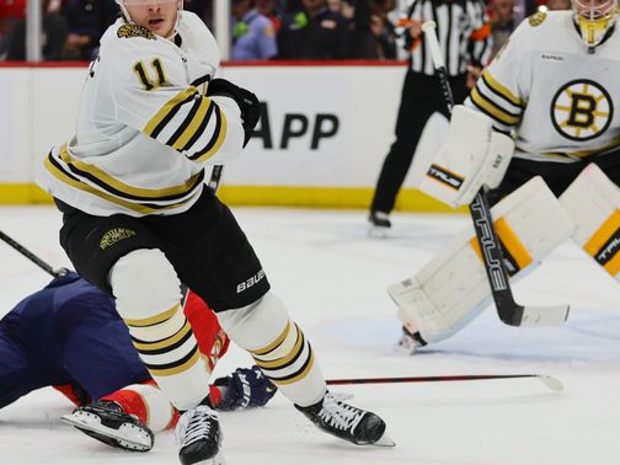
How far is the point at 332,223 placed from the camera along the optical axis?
12.9 m

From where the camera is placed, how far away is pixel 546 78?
7.24m

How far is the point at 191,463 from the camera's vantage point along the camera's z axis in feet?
15.1

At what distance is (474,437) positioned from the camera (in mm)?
5455

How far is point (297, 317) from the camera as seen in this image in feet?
27.3

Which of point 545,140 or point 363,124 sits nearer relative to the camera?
point 545,140

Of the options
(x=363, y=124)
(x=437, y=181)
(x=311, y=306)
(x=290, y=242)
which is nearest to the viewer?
(x=437, y=181)

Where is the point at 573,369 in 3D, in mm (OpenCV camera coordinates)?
(633, 329, 6861)

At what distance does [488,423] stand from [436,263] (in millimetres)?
1678

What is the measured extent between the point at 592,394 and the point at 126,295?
5.98 feet

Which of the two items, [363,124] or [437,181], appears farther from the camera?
[363,124]

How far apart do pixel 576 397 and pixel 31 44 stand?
894 cm

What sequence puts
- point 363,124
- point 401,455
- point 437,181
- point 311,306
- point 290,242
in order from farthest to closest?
point 363,124
point 290,242
point 311,306
point 437,181
point 401,455

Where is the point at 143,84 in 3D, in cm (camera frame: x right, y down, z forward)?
(-27, -24, 460)

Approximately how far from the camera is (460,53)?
12.2 meters

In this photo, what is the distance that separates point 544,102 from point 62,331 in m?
2.20

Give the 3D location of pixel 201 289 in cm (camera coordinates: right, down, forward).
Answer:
(-19, 10, 499)

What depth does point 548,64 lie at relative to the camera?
723 cm

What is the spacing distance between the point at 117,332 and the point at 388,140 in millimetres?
8206

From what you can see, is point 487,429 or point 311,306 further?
point 311,306

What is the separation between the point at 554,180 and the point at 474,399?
1.43 meters

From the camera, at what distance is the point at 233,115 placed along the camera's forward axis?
472 cm

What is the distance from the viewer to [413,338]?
7.26 m
